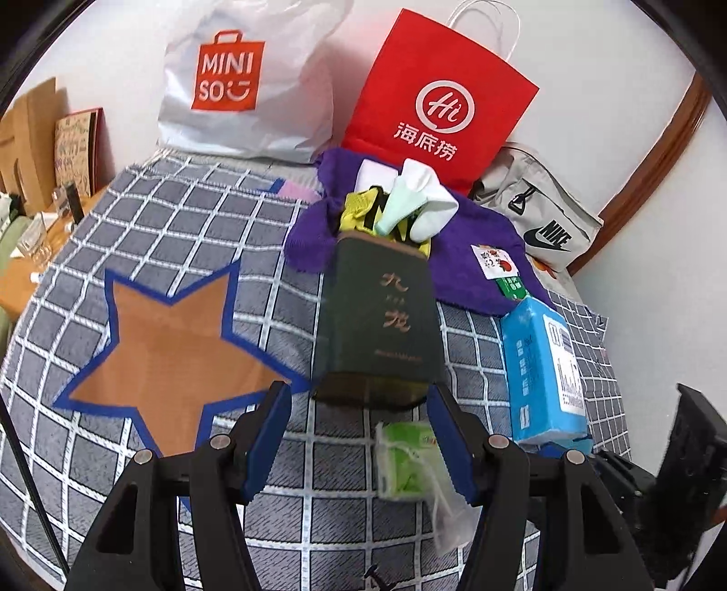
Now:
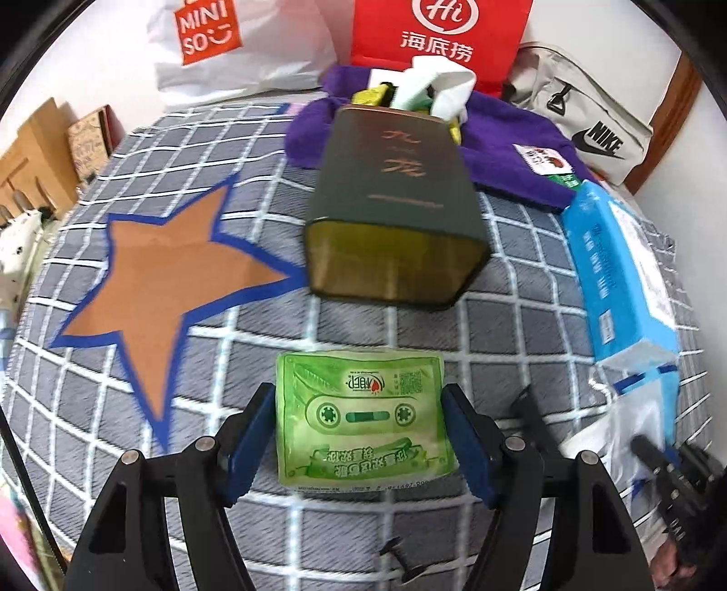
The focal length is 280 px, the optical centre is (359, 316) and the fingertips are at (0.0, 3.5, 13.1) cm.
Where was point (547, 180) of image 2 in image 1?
[494, 290]
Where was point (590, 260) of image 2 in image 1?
[519, 363]
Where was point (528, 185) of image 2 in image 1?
[478, 302]
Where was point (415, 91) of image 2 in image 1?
[404, 212]
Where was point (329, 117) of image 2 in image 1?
[326, 225]
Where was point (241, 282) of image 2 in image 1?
[254, 384]
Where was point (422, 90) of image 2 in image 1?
[411, 212]
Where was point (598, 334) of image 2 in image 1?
[517, 421]
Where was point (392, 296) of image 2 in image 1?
[367, 400]
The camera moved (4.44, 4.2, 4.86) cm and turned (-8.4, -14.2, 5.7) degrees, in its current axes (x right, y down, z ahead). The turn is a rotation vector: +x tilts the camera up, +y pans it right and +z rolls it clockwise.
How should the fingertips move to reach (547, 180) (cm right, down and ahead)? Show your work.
Match in image 1: (494, 290)
Lens distortion: too large to triangulate
Depth ≈ 18.6 cm
Right of the camera ≈ 16.9 cm
Down from the camera ≈ -12.1 cm
Offset = (right, down, depth) - fingertips = (16.9, -12.1, 18.6) - (0.0, 3.5, 13.1) = (16.9, -15.6, 5.5) cm
Would the fingertips close on that exact spot? no
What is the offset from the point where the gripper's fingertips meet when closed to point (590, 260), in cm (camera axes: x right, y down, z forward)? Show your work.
Match in image 1: (519, 363)
Lens distortion: too large to triangulate
Depth ≈ 16.9 cm
Right of the camera ≈ 19.2 cm
Down from the camera ≈ -4.6 cm
Offset = (right, down, depth) - fingertips = (19.2, -4.6, 16.9) - (0.0, 3.5, 13.1) = (19.2, -8.1, 3.8) cm
Would the fingertips close on that exact spot? no
